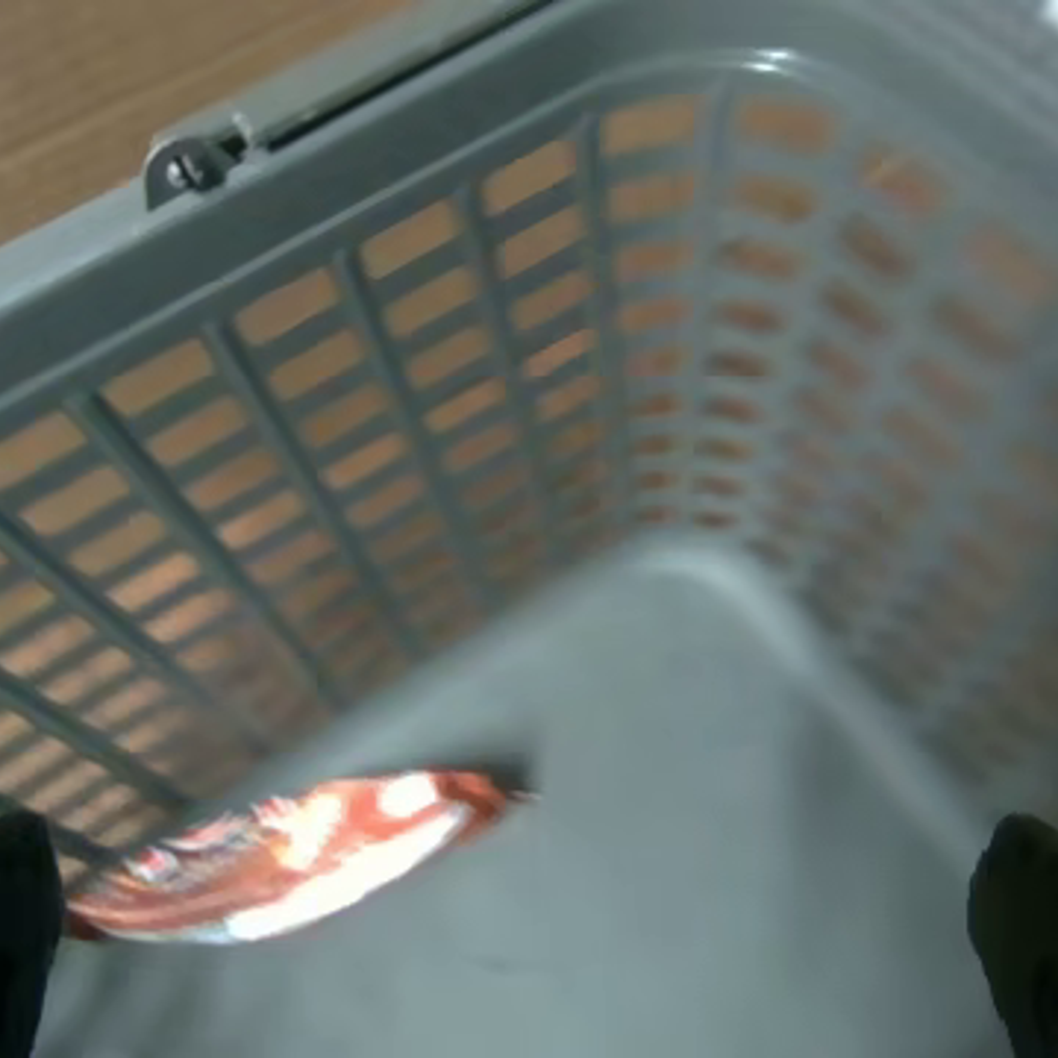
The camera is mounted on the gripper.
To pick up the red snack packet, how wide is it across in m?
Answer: 0.048
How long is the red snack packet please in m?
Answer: 0.153
